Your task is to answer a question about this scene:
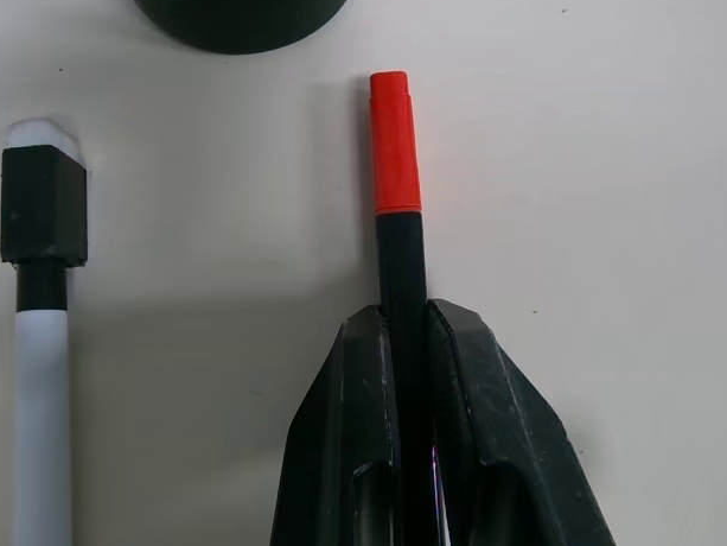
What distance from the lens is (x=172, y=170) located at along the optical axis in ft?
0.355

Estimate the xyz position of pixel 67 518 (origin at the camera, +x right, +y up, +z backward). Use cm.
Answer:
(-5.9, -4.9, -9.1)

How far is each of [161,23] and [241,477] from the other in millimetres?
108

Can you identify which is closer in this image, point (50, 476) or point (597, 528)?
point (597, 528)

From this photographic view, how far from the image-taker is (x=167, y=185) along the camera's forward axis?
10.7cm

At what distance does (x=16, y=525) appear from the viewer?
8.9 centimetres

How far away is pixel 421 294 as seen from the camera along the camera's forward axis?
9.6cm

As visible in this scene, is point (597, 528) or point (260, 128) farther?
point (260, 128)

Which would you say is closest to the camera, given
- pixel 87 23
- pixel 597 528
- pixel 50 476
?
pixel 597 528

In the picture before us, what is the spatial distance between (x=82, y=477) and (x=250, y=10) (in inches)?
4.28

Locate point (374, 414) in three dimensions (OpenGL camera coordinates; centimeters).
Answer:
(0.1, -1.9, -6.3)

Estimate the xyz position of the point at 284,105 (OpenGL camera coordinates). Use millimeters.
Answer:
(-19, 41, -113)

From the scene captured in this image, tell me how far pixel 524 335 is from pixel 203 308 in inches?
2.80

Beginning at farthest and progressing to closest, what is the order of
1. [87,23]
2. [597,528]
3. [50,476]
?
[87,23] > [50,476] > [597,528]

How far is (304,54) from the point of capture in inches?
4.59

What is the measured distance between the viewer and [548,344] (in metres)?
0.104

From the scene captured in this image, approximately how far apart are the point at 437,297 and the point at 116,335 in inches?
2.75

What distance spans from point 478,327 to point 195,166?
74mm

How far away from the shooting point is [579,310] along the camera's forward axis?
10.6cm

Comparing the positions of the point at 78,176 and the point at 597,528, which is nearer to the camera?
the point at 597,528

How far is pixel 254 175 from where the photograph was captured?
0.109 meters

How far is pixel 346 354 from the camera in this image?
0.246 feet
